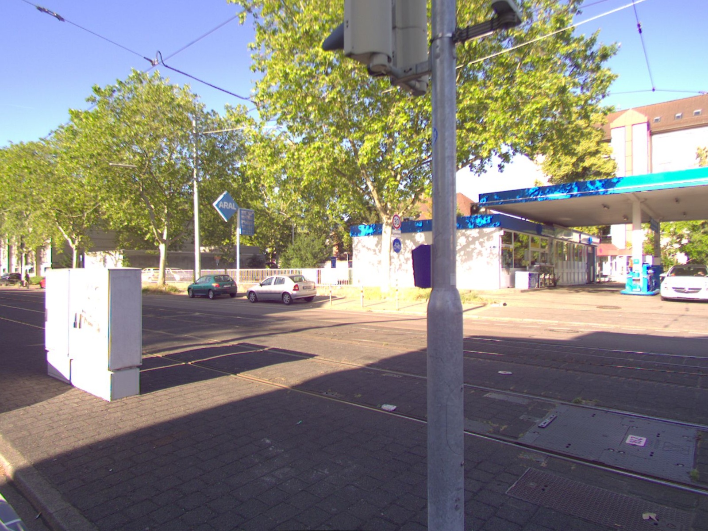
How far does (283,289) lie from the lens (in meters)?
21.2

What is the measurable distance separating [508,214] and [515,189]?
4.43 m

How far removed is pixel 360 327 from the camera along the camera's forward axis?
10.7 metres

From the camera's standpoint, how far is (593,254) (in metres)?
42.3

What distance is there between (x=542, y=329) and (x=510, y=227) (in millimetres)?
14012

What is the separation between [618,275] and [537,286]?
31019 millimetres

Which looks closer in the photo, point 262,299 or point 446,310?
point 446,310

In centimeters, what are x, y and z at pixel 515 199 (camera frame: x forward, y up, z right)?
(2254, 317, 800)

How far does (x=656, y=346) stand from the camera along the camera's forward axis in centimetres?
825

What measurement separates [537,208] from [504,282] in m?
4.48

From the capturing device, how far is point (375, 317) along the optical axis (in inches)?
574

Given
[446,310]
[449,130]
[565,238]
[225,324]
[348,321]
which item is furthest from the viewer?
[565,238]

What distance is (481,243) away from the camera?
23.8m

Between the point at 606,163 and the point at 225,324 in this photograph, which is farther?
the point at 606,163

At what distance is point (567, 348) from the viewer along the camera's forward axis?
25.3ft

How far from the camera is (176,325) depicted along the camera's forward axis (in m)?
11.1

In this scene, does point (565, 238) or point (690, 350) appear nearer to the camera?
point (690, 350)

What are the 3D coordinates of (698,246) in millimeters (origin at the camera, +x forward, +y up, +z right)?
(45542, 1815, 33712)

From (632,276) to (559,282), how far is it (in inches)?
830

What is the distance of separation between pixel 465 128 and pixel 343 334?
25.5 ft

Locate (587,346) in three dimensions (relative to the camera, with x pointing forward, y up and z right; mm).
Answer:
(8089, -1393, 4113)

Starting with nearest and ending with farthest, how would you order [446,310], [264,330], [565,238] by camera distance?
[264,330], [446,310], [565,238]

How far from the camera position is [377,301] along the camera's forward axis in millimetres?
21097
